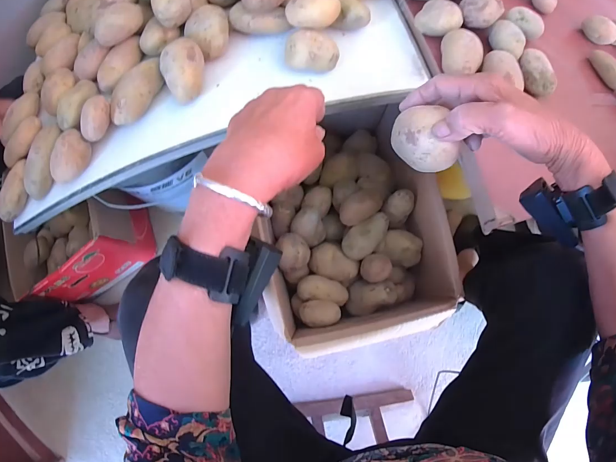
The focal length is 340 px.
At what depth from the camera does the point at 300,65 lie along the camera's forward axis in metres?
0.351

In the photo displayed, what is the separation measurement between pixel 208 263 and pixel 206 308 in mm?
29

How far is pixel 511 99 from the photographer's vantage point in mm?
208

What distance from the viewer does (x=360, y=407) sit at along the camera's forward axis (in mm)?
648

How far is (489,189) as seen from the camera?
1.100ft

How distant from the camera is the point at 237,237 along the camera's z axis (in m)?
0.216

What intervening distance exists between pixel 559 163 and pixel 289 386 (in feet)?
2.167

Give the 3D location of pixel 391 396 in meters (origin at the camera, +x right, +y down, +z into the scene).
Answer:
(0.168, 0.353, 0.655)

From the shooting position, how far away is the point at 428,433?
1.210ft

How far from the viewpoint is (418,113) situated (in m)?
0.264

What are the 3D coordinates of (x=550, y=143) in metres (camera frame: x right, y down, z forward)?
(0.174, -0.071, 0.201)

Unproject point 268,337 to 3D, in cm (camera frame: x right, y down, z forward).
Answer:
(-9.0, 22.2, 70.8)

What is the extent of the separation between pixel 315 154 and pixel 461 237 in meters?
0.548

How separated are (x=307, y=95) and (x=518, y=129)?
0.158m

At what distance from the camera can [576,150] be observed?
0.194m

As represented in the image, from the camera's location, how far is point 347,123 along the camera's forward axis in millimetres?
706
